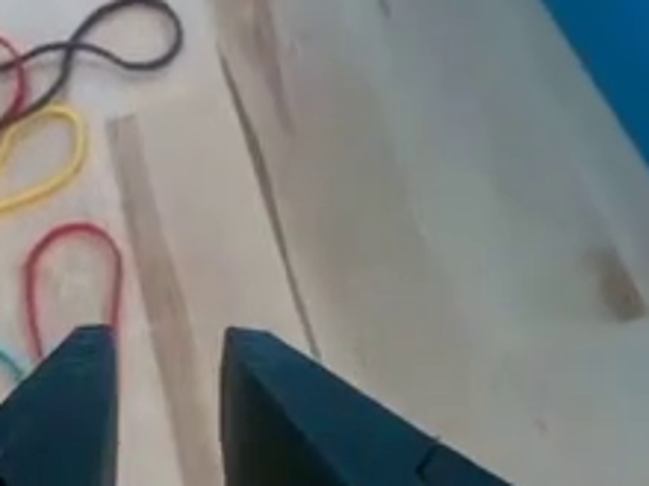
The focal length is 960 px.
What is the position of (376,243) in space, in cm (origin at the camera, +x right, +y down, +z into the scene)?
(1.4, 0.0, 29.3)

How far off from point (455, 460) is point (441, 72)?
9.77 inches

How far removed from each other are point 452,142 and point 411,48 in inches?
1.45

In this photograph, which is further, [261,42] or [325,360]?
[261,42]

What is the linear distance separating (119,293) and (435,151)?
0.342 ft

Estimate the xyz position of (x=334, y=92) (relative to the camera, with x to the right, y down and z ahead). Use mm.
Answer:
(2, -48, 315)

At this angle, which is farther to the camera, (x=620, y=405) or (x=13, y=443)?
(x=620, y=405)

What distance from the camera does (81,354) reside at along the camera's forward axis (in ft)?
0.308

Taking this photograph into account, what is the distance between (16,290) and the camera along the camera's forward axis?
0.961 feet

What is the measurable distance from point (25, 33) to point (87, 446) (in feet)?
0.955

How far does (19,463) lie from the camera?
69mm

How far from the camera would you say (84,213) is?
0.303 m

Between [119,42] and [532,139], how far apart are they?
0.138 m

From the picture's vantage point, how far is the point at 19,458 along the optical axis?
0.070 meters

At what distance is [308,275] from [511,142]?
0.237ft

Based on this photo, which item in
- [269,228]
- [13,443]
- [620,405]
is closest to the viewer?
[13,443]

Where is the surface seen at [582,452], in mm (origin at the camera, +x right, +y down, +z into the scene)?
(63, 53, 266)

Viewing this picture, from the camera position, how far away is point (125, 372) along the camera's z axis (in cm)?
28.0

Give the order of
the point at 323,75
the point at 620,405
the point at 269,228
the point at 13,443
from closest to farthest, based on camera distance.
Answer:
the point at 13,443, the point at 620,405, the point at 269,228, the point at 323,75

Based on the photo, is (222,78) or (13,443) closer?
(13,443)

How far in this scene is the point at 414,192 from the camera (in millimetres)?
299

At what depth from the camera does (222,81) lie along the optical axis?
1.051 feet

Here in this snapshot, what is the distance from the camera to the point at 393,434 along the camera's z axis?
82 millimetres
